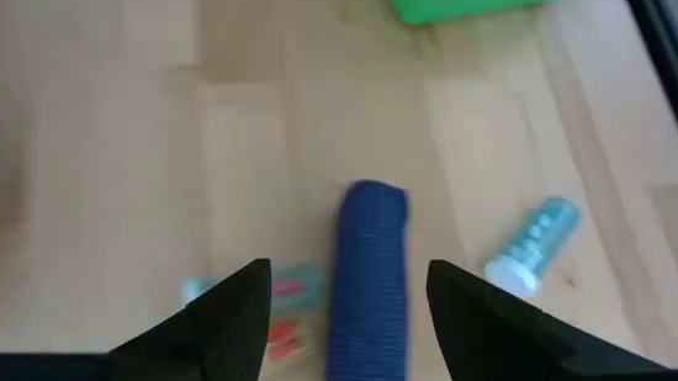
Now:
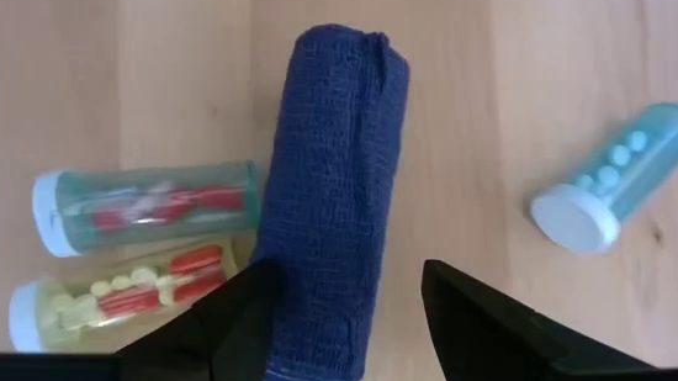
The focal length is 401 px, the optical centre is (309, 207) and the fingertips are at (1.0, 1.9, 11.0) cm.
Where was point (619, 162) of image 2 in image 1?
[535, 235]
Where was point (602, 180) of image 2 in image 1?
[526, 248]
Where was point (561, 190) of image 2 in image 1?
[500, 259]
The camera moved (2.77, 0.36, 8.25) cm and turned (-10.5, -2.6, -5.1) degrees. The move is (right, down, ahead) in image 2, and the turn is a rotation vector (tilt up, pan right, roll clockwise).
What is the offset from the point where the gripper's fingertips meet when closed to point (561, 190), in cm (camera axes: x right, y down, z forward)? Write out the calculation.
Match in image 1: (500, 259)
Lens distortion: small
Without the rotation = (500, 259) rotated by (10.5, 2.6, 5.1) degrees = (518, 203)
Shift in x = 518 − 561 = -43 px
Pixels from centre = 518 − 309 = 209 px
Depth = (focal length × move right − pixels from centre × move ahead) / shift = (401 × 2.77 − 209 × 8.25) / (-43) = (1110.77 − 1724.25) / (-43) = -613.48 / (-43) = 14.3 cm
Right of the camera ≈ 9.2 cm
Down from the camera ≈ -0.6 cm
From the fingertips = (right, down, depth) − fingertips = (9.2, -0.6, 14.3) − (1.0, 1.9, 11.0) = (8.2, -2.5, 3.3) cm
Between the fingers? no
